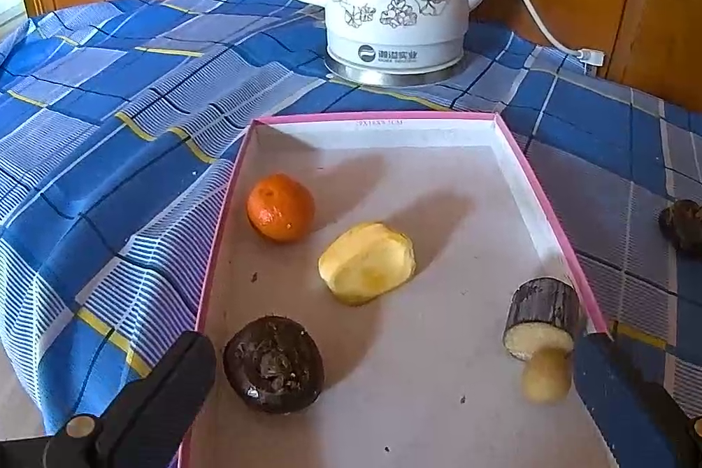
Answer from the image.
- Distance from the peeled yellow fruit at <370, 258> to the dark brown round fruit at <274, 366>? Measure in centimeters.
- About 7.6 cm
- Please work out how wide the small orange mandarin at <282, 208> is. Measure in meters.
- About 0.039 m
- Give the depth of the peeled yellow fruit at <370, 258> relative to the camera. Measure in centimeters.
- About 21.9 cm
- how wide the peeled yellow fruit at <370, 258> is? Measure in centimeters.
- About 4.8 cm
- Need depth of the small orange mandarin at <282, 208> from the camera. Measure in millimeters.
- About 233 mm
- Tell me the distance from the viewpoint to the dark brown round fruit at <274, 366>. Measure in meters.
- About 0.168 m
